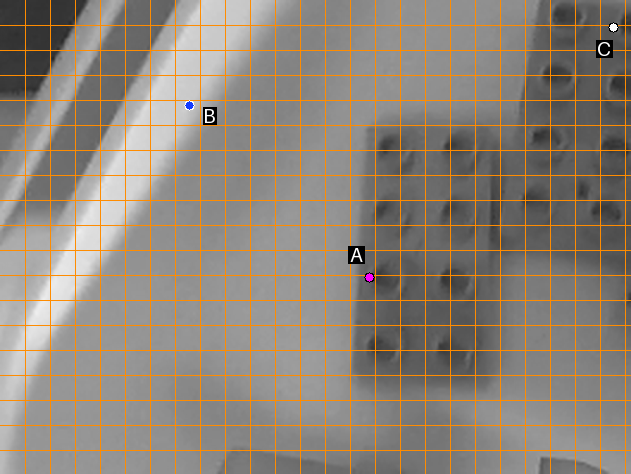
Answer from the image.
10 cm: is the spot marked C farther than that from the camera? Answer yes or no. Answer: yes
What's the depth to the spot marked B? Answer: 20.2 cm
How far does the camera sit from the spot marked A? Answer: 22.2 cm
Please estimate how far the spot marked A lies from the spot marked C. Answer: 8.4 cm
